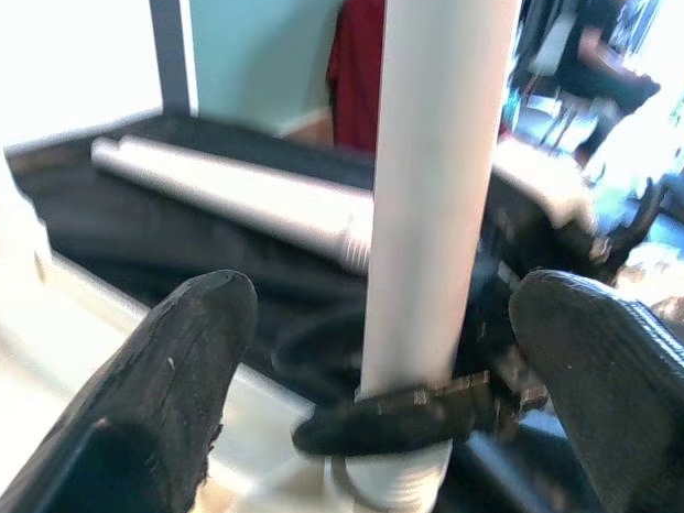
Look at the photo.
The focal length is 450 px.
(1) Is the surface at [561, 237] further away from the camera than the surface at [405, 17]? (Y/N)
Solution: Y.
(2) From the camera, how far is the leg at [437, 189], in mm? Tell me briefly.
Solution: Roughly 126 millimeters from the viewpoint.
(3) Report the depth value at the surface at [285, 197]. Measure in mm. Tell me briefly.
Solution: Roughly 469 millimeters from the viewpoint.
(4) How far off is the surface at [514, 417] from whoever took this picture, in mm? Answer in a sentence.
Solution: I'd say 166 millimeters.
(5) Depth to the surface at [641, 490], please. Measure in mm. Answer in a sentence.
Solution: Its depth is about 64 millimeters.
